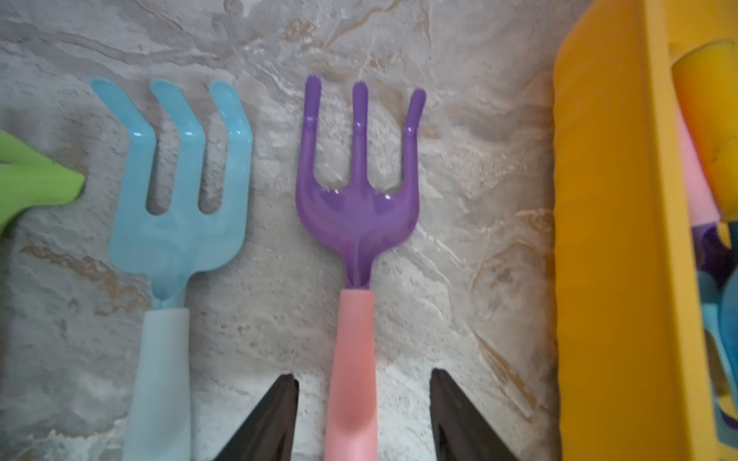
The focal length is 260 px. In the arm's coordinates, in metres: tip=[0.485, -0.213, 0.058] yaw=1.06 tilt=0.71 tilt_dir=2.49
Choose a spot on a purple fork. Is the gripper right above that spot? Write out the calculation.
Purple fork: pixel (362, 221)
Spot straight below the gripper: (357, 367)
Error right in the image ≈ 0.004 m
Error up in the image ≈ 0.066 m
Image right, in the arm's axes = (cos(yaw), sin(yaw)) = (cos(1.06), sin(1.06)) = (0.489, 0.872)
Image up, in the arm's axes = (-sin(yaw), cos(yaw)) = (-0.872, 0.489)
Move = error right * image right + error up * image up = 0.004 * (0.489, 0.872) + 0.066 * (-0.872, 0.489) = (-0.056, 0.036) m
New position = tip + move = (0.485, -0.213) + (-0.056, 0.036) = (0.429, -0.177) m
Distance to move = sqrt((-0.056)^2 + 0.036^2) = 0.067 m
Lined up (within 0.02 m)? 0.067 >= 0.02, so no
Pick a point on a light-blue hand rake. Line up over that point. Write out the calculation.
Light-blue hand rake: pixel (178, 244)
Spot straight below the gripper: (357, 367)
Error right in the image ≈ -0.090 m
Error up in the image ≈ 0.054 m
Image right, in the arm's axes = (cos(yaw), sin(yaw)) = (cos(1.06), sin(1.06)) = (0.489, 0.872)
Image up, in the arm's axes = (-sin(yaw), cos(yaw)) = (-0.872, 0.489)
Move = error right * image right + error up * image up = -0.090 * (0.489, 0.872) + 0.054 * (-0.872, 0.489) = (-0.091, -0.052) m
New position = tip + move = (0.485, -0.213) + (-0.091, -0.052) = (0.394, -0.265) m
Distance to move = sqrt((-0.091)^2 + (-0.052)^2) = 0.105 m
Lined up before moving (within 0.02 m)? 0.105 >= 0.02, so no
